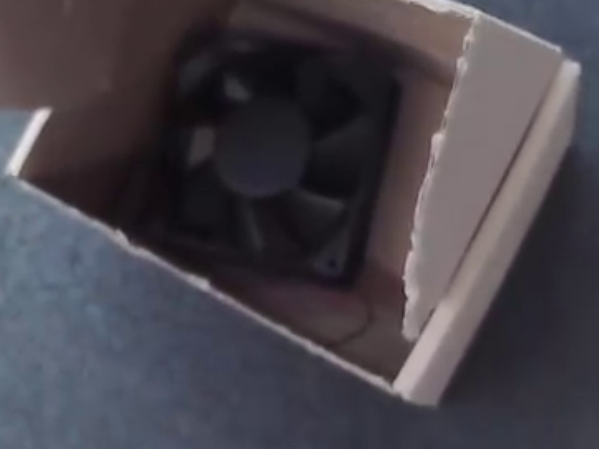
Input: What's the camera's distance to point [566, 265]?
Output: 361 millimeters.
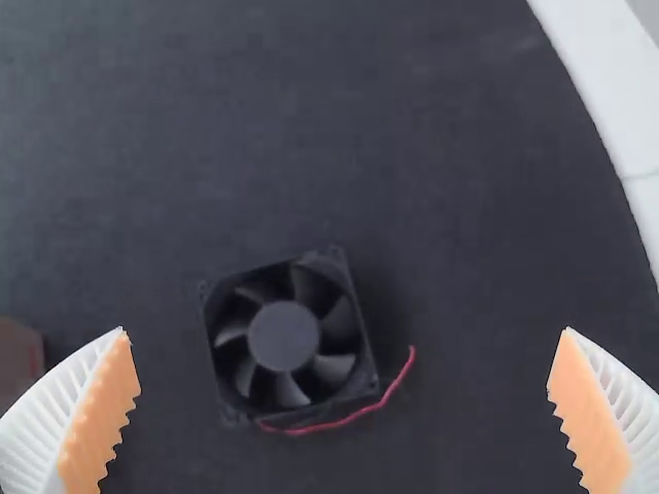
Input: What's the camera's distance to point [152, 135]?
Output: 425 millimeters.
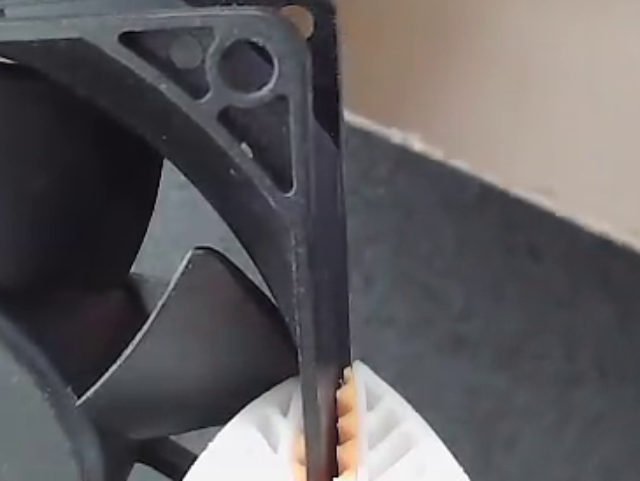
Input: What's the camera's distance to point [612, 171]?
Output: 274 millimeters.
